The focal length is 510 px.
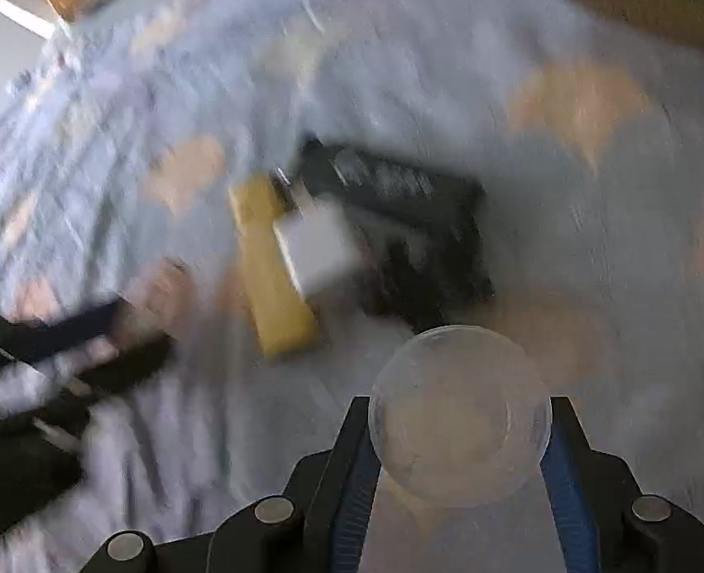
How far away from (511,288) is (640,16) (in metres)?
0.10

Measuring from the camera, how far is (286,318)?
0.19m

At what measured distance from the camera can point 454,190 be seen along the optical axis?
0.17 metres

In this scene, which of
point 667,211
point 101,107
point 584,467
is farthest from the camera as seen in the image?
point 101,107

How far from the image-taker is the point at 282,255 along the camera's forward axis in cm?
19.7

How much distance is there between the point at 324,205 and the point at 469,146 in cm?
6.3

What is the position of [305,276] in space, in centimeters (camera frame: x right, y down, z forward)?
(-1.6, -0.3, 17.2)

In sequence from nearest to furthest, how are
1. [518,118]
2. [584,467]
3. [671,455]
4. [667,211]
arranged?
[584,467] < [671,455] < [667,211] < [518,118]

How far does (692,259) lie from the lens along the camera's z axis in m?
0.14

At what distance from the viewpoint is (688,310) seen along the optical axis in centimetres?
14.1

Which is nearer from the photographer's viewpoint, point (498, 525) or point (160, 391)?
point (498, 525)

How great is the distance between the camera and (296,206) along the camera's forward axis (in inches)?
8.17

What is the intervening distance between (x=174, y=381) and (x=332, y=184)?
109 millimetres

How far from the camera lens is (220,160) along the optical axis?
0.24 m

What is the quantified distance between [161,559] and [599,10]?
199 millimetres

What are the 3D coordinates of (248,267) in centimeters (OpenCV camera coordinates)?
(-4.2, -0.8, 20.3)

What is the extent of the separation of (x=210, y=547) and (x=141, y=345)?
4.98 inches

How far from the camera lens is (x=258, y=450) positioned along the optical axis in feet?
0.62

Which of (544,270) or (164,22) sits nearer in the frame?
(544,270)

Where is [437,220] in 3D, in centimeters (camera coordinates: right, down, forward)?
(2.9, -2.3, 17.3)

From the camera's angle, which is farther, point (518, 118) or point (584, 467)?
point (518, 118)

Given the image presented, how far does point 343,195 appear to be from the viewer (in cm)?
19.3

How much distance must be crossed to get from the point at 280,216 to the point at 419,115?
71 mm
